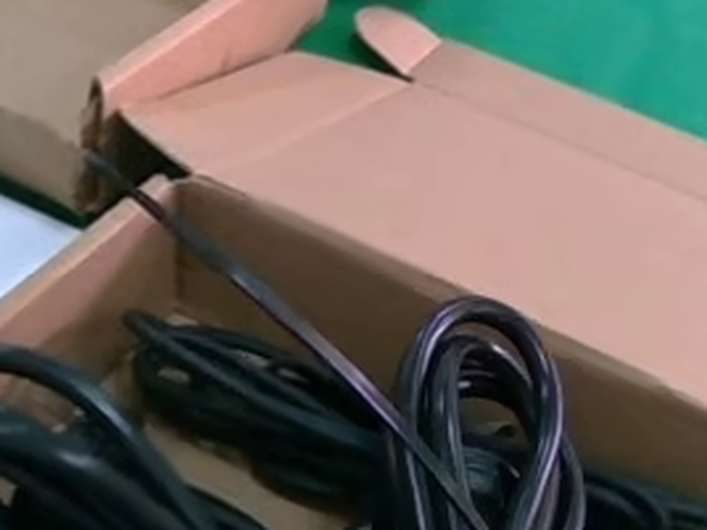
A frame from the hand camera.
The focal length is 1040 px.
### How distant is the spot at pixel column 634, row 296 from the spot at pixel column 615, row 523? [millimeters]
88 mm

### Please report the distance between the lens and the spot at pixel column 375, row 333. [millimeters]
309 mm

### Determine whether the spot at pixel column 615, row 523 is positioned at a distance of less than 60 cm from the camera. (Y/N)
Y

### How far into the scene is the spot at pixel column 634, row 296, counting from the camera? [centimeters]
32.1 cm

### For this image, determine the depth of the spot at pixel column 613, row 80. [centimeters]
48.7 cm

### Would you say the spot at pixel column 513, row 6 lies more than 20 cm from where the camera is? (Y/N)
Y

